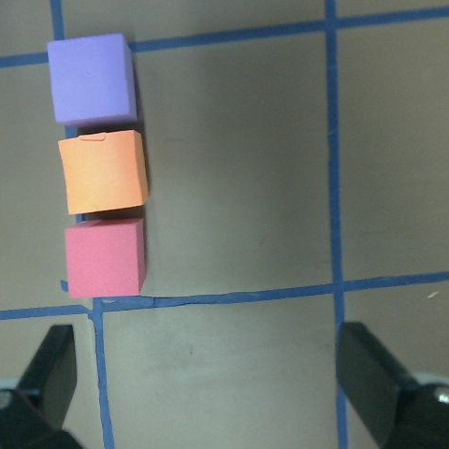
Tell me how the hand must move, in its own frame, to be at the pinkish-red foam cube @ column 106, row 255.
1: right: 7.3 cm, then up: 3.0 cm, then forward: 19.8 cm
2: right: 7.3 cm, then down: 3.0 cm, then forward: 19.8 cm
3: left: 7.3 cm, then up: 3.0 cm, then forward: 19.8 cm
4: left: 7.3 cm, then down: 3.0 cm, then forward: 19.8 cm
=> 4
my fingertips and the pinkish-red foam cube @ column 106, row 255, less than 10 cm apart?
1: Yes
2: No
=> 2
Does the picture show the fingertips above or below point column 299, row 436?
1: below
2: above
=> 2
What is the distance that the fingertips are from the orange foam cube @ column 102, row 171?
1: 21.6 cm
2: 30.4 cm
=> 1
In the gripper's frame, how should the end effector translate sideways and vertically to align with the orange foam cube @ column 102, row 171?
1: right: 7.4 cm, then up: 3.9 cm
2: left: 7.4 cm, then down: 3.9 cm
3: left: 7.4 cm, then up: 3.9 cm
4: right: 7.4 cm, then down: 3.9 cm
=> 3
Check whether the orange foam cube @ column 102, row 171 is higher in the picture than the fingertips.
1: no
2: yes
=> 2
